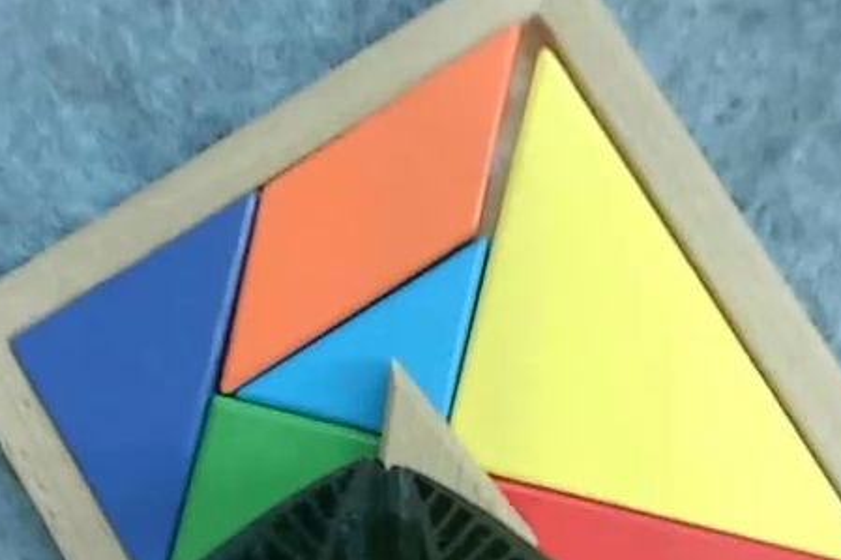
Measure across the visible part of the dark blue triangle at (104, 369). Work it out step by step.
Real size ≈ 3.3 cm
Opposite edges: (13, 349), (212, 394)
Apparent size = √((212 - 13)² + (394 - 349)²) = 204 px
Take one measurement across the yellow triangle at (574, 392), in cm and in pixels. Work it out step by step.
Real size ≈ 4.3 cm
Opposite edges: (474, 457), (712, 303)
Apparent size = √((712 - 474)² + (457 - 303)²) = 283 px
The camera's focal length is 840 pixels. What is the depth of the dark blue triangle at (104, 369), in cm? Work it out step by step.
Depth = focal length · real size / apparent size = 840 · 3.3 / 204 = 13.6 cm
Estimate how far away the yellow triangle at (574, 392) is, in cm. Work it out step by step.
Depth = focal length · real size / apparent size = 840 · 4.3 / 283 = 12.8 cm
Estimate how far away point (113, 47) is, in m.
0.15
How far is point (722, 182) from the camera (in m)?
0.14
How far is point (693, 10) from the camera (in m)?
0.14
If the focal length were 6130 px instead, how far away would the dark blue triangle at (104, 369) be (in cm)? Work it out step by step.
Depth = focal length · real size / apparent size = 6130 · 3.3 / 204 = 99.2 cm
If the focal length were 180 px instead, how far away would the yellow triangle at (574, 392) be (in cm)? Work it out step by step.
Depth = focal length · real size / apparent size = 180 · 4.3 / 283 = 2.7 cm
